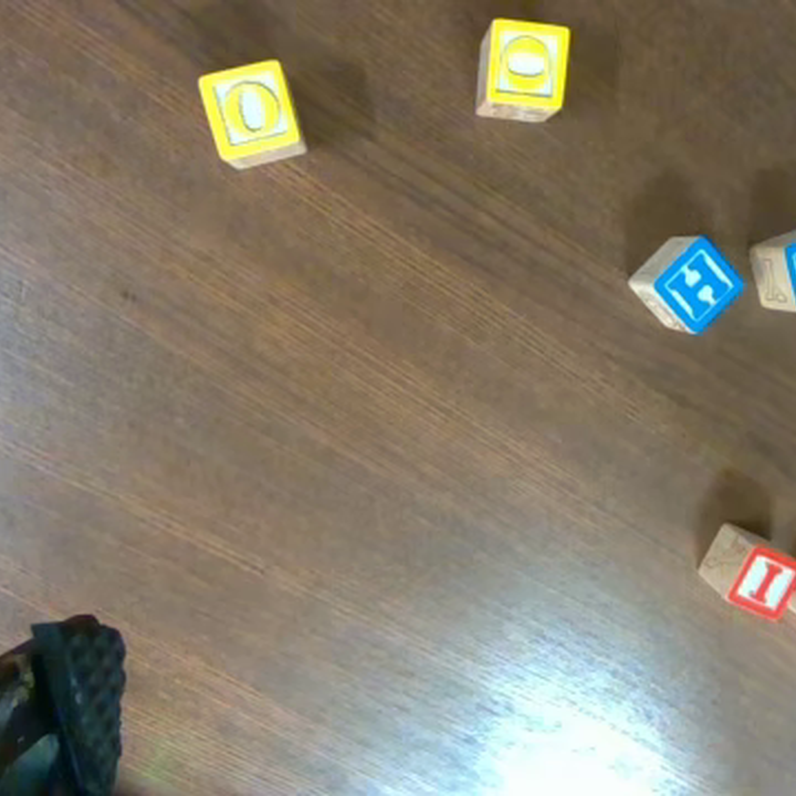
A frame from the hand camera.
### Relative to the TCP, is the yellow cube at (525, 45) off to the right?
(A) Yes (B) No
(A)

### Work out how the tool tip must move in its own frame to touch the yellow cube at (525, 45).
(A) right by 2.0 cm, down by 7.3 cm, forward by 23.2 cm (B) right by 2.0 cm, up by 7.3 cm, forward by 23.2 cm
(B)

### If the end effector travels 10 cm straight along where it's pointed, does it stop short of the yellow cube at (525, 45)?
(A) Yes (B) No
(A)

